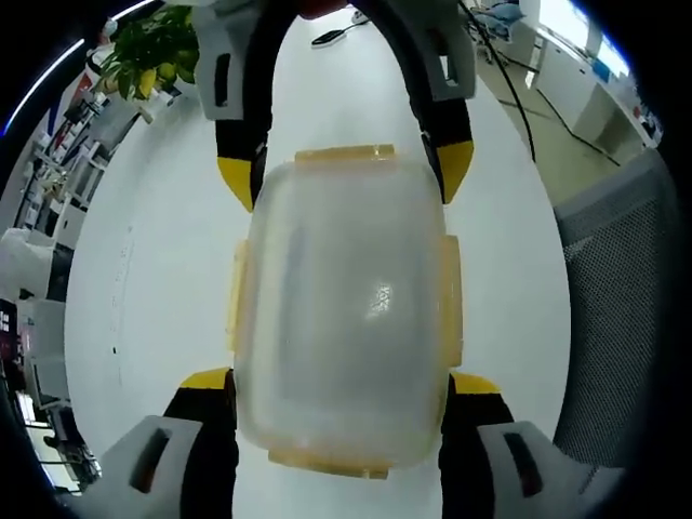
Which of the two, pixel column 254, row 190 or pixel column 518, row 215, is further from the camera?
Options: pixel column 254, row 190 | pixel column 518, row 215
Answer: pixel column 518, row 215
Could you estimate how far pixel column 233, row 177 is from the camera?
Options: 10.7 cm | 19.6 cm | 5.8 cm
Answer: 10.7 cm
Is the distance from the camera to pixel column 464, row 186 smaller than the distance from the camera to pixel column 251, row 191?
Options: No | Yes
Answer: No
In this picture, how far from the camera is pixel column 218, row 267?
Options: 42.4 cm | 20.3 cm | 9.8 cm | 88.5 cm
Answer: 20.3 cm
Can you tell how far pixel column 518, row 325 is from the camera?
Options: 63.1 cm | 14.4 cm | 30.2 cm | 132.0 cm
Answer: 14.4 cm
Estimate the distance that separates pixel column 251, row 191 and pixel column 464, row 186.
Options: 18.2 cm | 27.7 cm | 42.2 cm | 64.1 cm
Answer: 18.2 cm
